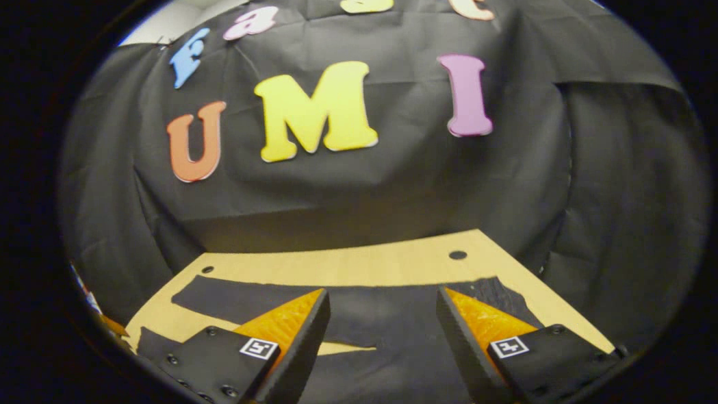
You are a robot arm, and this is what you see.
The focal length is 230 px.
viewer distance to the spot at <272, 144>: 24 inches.
spatial distance the spot at <406, 356> to the spot at <497, 270>: 14 inches.
the spot at <319, 129> → the spot at <414, 342> length: 25 inches.
closer: the spot at <497, 270> or the spot at <319, 129>: The spot at <497, 270>.
the spot at <406, 356> or the spot at <363, 201> farther away: The spot at <363, 201>.
the spot at <519, 232> vs the spot at <414, 342> closest: The spot at <414, 342>.
